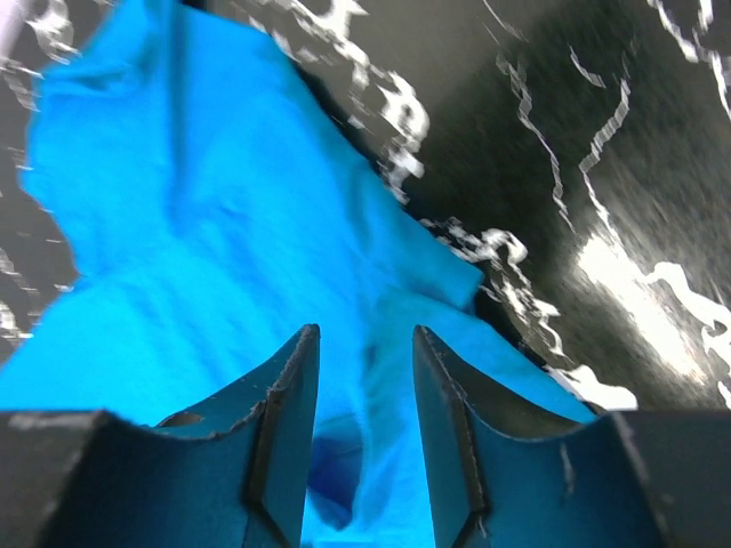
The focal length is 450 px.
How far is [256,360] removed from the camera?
0.249 metres

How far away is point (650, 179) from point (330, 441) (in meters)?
0.195

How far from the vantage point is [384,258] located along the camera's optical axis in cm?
18.2

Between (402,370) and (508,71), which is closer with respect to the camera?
(508,71)

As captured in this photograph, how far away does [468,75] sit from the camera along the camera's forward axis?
0.587ft

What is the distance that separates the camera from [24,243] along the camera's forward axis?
12.24 inches

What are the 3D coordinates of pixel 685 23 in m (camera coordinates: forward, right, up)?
(0.150, 0.107, 0.086)

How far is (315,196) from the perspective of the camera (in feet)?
0.682

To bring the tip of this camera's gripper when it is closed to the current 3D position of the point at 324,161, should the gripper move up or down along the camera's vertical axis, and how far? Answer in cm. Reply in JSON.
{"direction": "up", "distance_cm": 7.0}

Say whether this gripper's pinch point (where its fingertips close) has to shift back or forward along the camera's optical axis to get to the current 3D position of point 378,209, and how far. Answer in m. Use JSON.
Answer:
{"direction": "forward", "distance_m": 0.036}

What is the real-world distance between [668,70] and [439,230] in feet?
0.327

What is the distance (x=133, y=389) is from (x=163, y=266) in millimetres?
98

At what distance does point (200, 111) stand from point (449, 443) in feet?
0.676

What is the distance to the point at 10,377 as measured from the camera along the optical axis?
35.0 cm

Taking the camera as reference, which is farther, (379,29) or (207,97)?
(207,97)

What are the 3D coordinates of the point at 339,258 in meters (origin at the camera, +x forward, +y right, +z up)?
(0.216, -0.015, 0.010)

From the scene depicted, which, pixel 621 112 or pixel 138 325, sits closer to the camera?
pixel 621 112

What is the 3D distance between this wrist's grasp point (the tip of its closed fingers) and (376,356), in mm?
76

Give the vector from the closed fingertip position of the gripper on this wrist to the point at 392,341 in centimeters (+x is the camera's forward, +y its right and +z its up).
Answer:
(6.7, 1.3, -1.1)

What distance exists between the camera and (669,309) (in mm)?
171

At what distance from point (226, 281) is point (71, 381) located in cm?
17.5

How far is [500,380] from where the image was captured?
18.9 centimetres

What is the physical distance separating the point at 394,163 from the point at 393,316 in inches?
2.76

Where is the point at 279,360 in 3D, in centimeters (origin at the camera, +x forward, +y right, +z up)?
(11.2, -2.3, -2.0)

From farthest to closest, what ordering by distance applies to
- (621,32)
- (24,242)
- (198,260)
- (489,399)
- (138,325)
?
(24,242), (138,325), (198,260), (621,32), (489,399)

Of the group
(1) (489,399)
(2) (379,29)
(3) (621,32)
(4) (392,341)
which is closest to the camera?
(1) (489,399)

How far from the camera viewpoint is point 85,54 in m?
0.230
